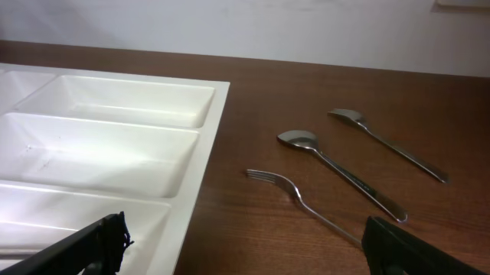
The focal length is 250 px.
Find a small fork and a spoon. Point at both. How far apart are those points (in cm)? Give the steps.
Small fork: at (269, 176), depth ≈ 31.0 cm
Spoon: at (302, 140), depth ≈ 35.1 cm
Gap across the image ≈ 6.7 cm
Depth gap = 35.1 − 31.0 = 4.1 cm
Total distance = √(gap across the image² + depth gap²) = √(6.7² + 4.1²) = 7.9 cm
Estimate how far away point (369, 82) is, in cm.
51.9
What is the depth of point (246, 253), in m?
0.24
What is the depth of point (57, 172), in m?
0.30
